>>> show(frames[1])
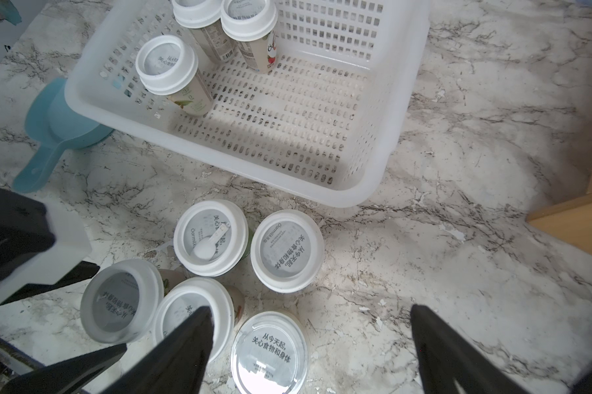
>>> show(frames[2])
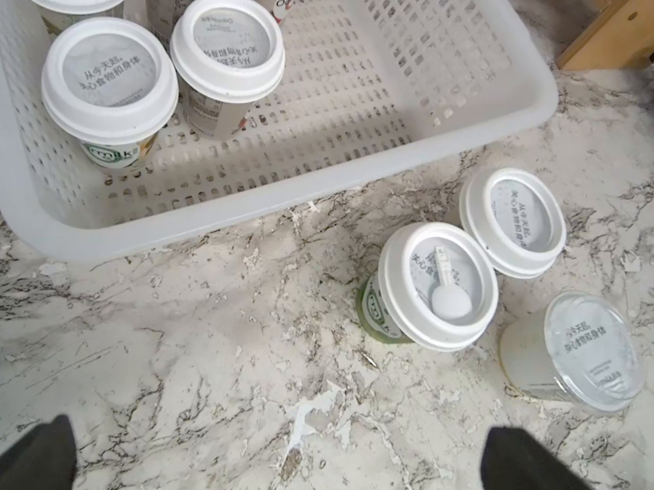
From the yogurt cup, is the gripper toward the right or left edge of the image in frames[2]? Right.
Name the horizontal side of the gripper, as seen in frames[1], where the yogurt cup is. Left.
